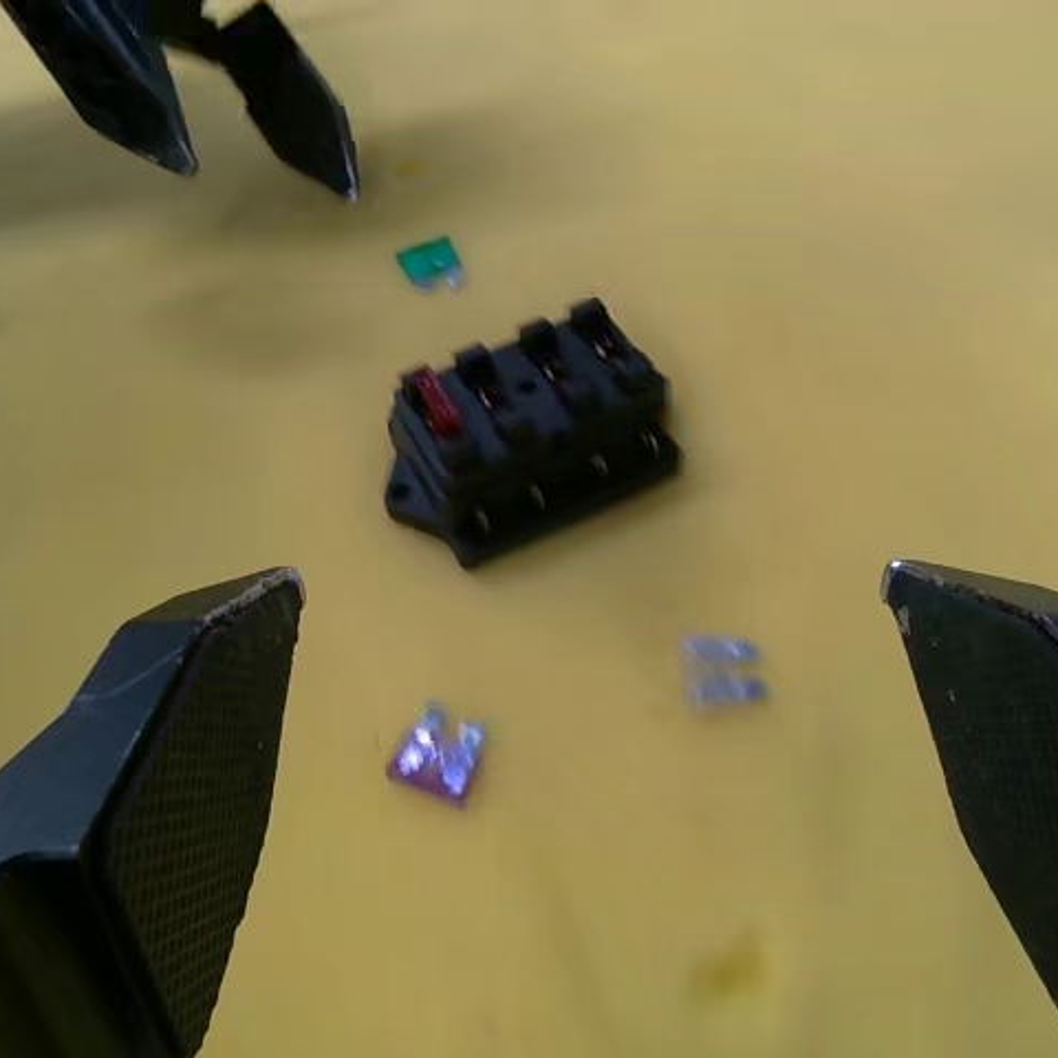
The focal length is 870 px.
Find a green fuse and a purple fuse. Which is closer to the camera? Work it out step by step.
Green fuse: at (428, 263), depth ≈ 27.8 cm
Purple fuse: at (435, 761), depth ≈ 18.7 cm
Depths: 18.7 < 27.8
Closer to the camera: purple fuse
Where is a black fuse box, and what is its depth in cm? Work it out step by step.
Pixel: (543, 428)
Edge pixels: (385, 494), (659, 371)
Apparent size = √((659 − 385)² + (494 − 371)²) = 300 px
Physical size ≈ 7.5 cm
Depth = focal length × physical size ÷ apparent size = 870 × 7.5 ÷ 300 = 21.8 cm
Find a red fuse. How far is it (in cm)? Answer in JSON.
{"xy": [444, 417], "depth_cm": 20.2}
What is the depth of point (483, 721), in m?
0.194
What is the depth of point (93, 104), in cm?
24.8
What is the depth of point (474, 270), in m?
0.276
